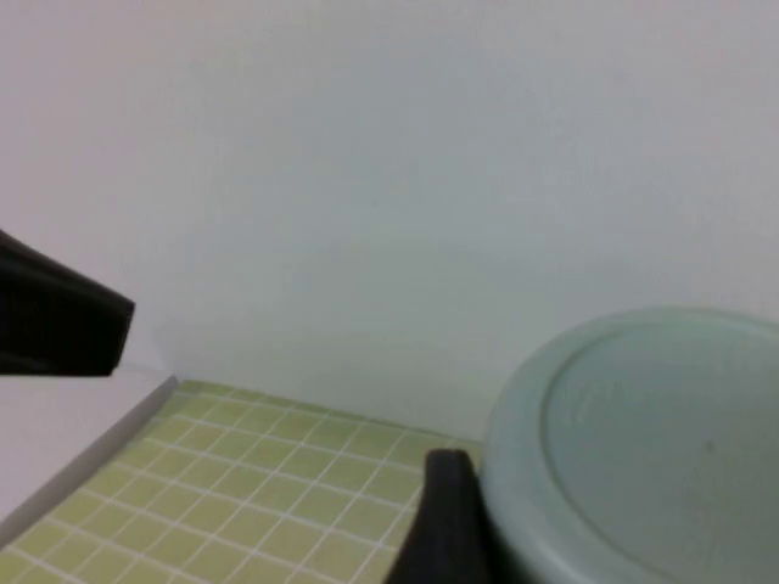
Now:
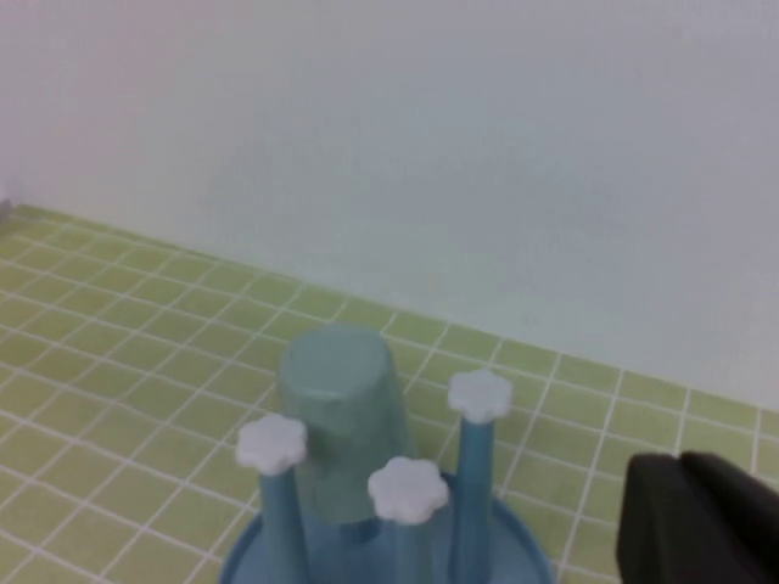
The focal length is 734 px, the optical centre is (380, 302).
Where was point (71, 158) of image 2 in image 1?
[219, 336]
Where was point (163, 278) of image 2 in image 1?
[312, 446]
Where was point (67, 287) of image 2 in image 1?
[225, 468]
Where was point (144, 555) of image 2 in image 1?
out of view
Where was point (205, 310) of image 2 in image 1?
[353, 482]
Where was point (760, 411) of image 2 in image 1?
out of view
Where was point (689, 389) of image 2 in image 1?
out of view
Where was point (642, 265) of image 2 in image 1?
out of view
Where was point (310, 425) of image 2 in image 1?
out of view
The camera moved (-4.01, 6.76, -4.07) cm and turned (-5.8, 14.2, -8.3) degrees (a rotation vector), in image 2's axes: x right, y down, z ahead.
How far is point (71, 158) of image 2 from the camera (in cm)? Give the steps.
Same point in image 1: (219, 336)
Lens distortion: small
Without the rotation = (219, 336) rotated by (5.8, -14.2, 8.3) degrees = (15, 221)
Parallax in y = 221 - 158 = 63 px
Pixels from centre = 221 - 302 = -81 px
Depth = (focal length * move down - pixels from centre * move ahead) / parallax = (734 * 6.76 - (-81) * (-4.07)) / 63 = (4961.84 - 329.67) / 63 = 4632.17 / 63 = 73.5 cm
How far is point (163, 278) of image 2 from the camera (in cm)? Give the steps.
Same point in image 1: (312, 446)
Lens distortion: small
Without the rotation = (312, 446) rotated by (5.8, -14.2, 8.3) degrees = (107, 351)
Parallax in y = 351 - 278 = 73 px
Pixels from centre = 351 - 302 = 49 px
Depth = (focal length * move down - pixels from centre * move ahead) / parallax = (734 * 6.76 - 49 * (-4.07)) / 73 = (4961.84 - (-199.43)) / 73 = 5161.27 / 73 = 70.7 cm
